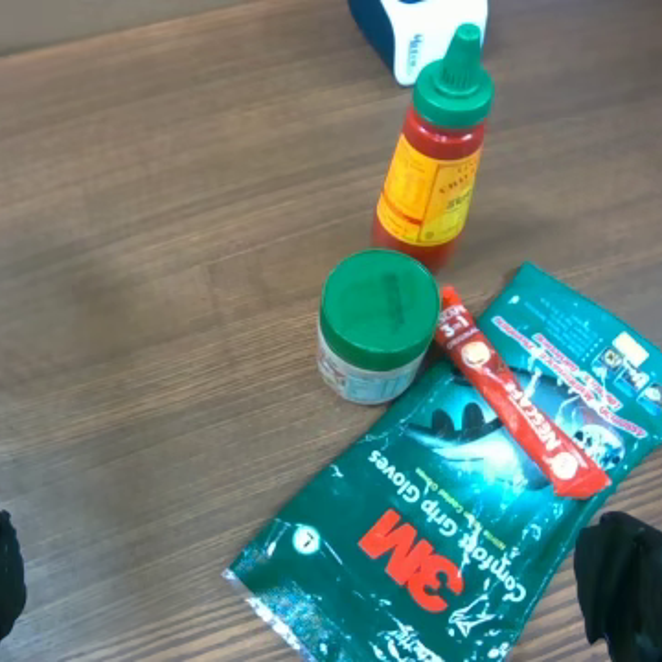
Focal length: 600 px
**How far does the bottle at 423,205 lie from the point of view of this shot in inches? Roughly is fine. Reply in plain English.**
About 14 inches.

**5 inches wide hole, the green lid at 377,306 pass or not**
Yes

